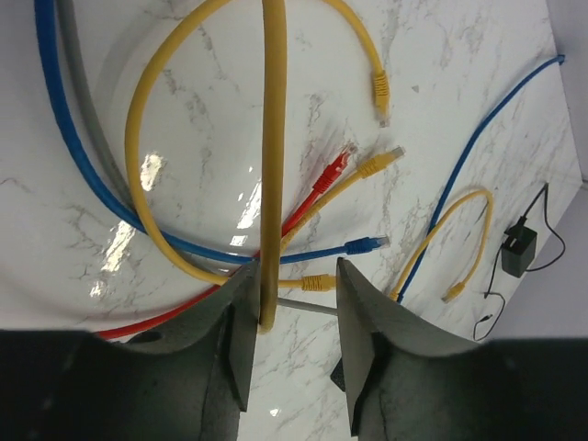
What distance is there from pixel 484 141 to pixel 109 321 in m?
0.434

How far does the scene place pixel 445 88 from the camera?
0.333m

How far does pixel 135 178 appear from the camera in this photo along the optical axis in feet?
0.589

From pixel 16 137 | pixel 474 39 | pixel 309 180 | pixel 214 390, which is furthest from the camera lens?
pixel 474 39

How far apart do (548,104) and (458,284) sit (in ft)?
0.977

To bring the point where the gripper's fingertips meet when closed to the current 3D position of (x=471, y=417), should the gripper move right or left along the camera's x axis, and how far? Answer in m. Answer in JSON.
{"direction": "right", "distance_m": 0.020}

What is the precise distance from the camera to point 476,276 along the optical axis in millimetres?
651

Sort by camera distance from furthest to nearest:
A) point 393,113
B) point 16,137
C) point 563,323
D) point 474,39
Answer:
1. point 563,323
2. point 474,39
3. point 393,113
4. point 16,137

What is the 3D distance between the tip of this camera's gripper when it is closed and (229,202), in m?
0.102

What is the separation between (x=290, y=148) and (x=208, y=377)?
198 mm

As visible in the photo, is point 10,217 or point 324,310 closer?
point 10,217

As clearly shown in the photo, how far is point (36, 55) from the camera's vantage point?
0.473ft

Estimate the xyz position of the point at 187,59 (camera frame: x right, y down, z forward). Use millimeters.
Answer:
(-57, -82, 181)

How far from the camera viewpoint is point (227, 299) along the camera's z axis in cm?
10.0

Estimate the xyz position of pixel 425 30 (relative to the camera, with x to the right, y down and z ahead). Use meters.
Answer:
(0.100, -0.152, 0.283)

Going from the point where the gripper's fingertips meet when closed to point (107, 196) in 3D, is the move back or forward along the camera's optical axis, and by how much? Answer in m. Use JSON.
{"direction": "forward", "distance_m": 0.026}

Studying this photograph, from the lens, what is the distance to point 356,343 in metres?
0.092

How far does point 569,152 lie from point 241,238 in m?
0.728

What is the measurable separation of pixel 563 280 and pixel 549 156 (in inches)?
17.71

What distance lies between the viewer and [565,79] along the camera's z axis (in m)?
0.509

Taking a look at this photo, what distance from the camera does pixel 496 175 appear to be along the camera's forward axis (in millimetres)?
507

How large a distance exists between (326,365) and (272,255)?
0.346 metres

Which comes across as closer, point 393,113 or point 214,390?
point 214,390

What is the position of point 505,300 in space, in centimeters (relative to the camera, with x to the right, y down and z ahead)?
(52.1, 20.0, 90.2)

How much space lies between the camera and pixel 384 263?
1.337 feet

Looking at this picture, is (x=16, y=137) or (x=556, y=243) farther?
(x=556, y=243)

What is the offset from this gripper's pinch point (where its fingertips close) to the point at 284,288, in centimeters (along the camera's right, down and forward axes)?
(-1.2, 4.0, 16.4)
